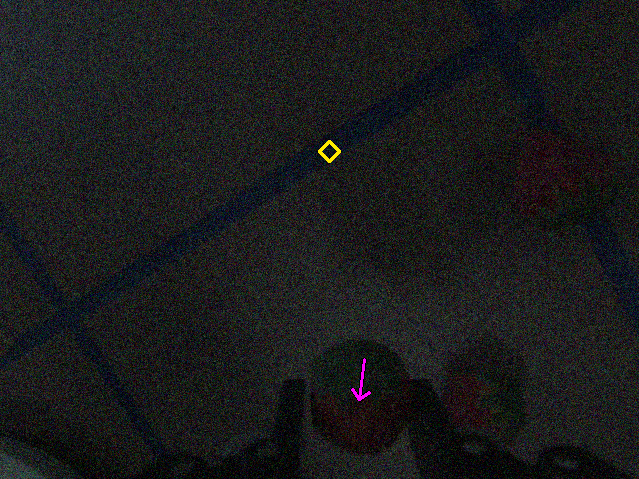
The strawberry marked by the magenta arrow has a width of 0.031 m.
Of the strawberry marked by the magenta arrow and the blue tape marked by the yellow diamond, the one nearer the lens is the strawberry.
